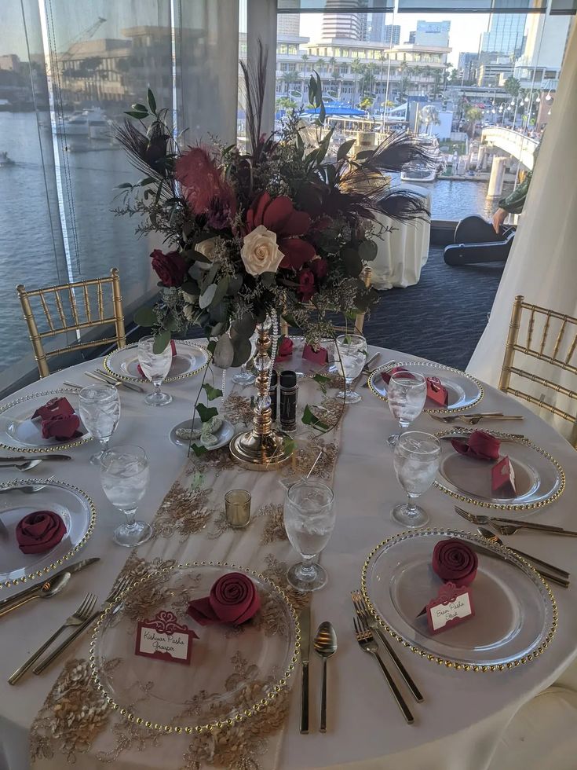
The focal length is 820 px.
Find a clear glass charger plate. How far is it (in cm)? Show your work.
Position in the image: (214, 656)
Endpoints: (92, 662), (299, 642)
Size in pixels = √((299 - 92)² + (662 - 642)²) = 208 px
Physical size ≈ 30.2 cm
Distance = focal length × physical size / size in pixels = 820 × 30.2 / 208 = 119.1 cm
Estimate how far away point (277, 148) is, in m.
1.521
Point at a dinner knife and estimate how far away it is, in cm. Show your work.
Position in the image: (304, 666)
Endpoints: (304, 608), (304, 732)
Size in pixels = 732 - 608 = 124 px
Physical size ≈ 18.6 cm
Distance = focal length × physical size / size in pixels = 820 × 18.6 / 124 = 123.0 cm
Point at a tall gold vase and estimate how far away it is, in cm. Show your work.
Position in the image: (262, 431)
Endpoints: (261, 469), (267, 317)
Size in pixels = √((267 - 261)² + (469 - 317)²) = 152 px
Physical size ≈ 32.2 cm
Distance = focal length × physical size / size in pixels = 820 × 32.2 / 152 = 173.7 cm
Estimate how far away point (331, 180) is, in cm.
152.5
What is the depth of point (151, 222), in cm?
156.5
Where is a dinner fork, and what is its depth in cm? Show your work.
Position in the image: (374, 651)
Endpoints: (354, 617), (412, 721)
Size in pixels = √((412 - 354)² + (721 - 617)²) = 119 px
Physical size ≈ 18.0 cm
Distance = focal length × physical size / size in pixels = 820 × 18.0 / 119 = 124.0 cm
